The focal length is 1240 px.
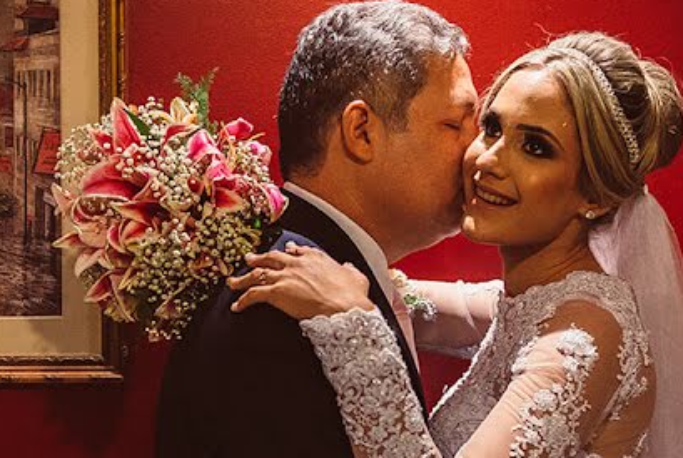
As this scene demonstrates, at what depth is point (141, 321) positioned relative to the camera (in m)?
2.27

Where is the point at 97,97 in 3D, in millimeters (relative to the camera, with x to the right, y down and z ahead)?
(-517, -280, 2602)

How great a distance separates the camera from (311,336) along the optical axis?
191 centimetres

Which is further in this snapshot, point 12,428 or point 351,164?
point 12,428

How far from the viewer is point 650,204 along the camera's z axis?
2.28m

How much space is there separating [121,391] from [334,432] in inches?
34.5

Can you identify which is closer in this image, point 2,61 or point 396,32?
point 396,32

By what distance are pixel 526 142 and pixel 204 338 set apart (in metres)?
0.66

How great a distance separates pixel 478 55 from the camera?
2.77 m

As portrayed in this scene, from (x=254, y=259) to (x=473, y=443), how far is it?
1.51 feet

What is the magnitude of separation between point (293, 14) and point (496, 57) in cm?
45

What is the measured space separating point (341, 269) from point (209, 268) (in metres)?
0.28

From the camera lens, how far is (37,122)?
2591 millimetres

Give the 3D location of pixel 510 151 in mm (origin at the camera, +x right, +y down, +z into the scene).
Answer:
(288, -134, 2212)

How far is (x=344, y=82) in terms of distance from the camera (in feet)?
7.01

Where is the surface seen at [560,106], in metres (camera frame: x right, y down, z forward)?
(0.37, -0.21, 2.21)

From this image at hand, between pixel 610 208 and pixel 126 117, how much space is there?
87 cm

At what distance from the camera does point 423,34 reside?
85.4 inches

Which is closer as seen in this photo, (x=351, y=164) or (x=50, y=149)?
(x=351, y=164)

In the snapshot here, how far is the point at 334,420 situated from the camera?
194 centimetres

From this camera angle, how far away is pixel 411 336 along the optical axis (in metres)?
2.52
